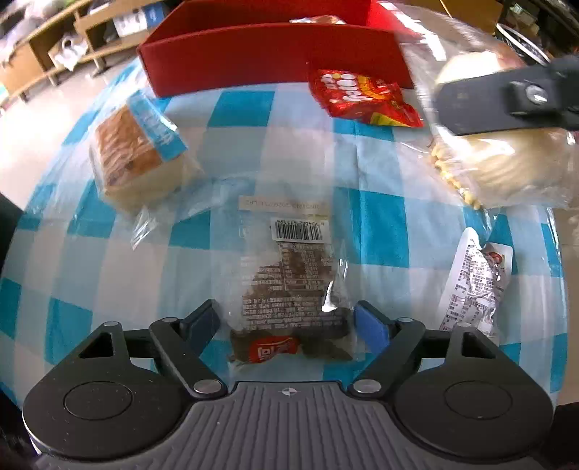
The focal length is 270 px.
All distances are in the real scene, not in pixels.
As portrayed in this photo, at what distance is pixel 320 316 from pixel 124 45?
1.127 m

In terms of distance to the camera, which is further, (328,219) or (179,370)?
(328,219)

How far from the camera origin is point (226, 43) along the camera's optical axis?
0.190 meters

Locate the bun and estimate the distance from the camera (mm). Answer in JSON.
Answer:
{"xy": [507, 159], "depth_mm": 62}

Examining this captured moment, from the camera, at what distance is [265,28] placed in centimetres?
18.0

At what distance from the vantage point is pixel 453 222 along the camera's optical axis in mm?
181

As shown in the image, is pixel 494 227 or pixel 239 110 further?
pixel 239 110

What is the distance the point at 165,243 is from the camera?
6.89 inches

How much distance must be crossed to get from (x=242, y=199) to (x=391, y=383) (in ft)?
0.504

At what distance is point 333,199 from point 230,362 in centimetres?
12.7

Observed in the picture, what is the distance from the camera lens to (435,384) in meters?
0.056

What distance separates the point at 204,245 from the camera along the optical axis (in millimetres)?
174

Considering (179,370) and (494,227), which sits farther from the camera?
(494,227)

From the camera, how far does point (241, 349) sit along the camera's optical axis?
0.134 m

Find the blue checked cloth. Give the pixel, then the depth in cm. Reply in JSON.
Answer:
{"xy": [380, 231], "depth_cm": 17.8}

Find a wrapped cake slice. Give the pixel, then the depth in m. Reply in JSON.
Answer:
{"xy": [134, 156], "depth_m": 0.159}

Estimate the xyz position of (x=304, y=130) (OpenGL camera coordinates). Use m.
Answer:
(0.013, 0.095, -0.212)

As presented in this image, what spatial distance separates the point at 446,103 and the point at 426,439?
92mm

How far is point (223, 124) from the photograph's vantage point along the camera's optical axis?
0.216m

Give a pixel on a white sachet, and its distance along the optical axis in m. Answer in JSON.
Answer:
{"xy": [474, 286], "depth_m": 0.155}

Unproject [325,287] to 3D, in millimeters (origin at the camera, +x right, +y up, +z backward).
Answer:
(21, -25, -156)
